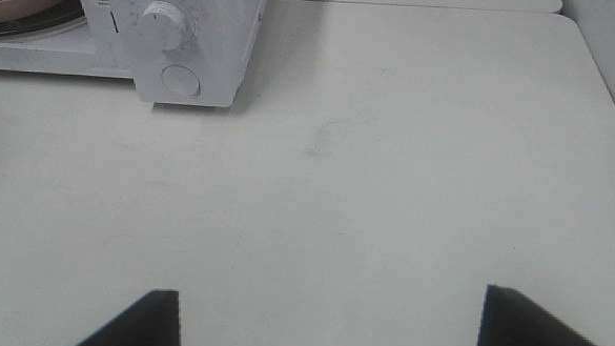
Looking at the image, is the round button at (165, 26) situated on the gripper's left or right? left
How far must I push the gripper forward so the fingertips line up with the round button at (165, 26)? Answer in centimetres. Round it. 36
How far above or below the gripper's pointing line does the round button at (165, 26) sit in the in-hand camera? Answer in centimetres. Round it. 4 up
